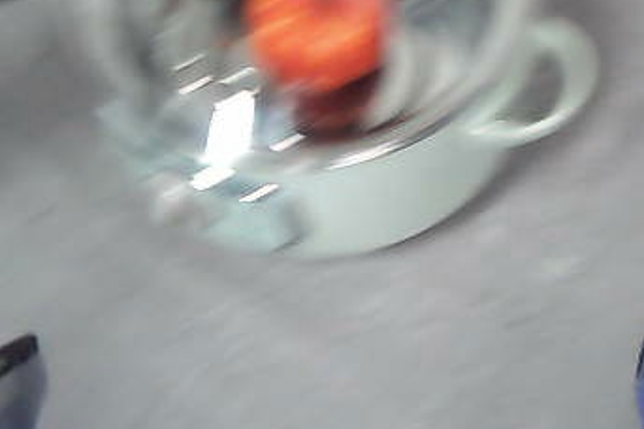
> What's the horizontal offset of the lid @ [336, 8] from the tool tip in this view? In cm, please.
The off-center distance of the lid @ [336, 8] from the gripper centerline is 0.4 centimetres left.
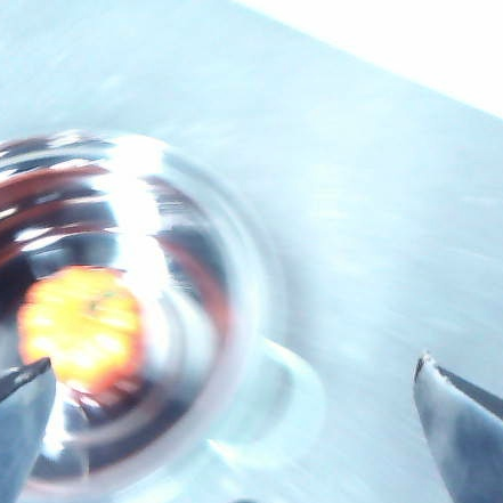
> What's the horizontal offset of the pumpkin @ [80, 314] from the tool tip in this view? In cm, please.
The off-center distance of the pumpkin @ [80, 314] from the gripper centerline is 9.3 centimetres left.
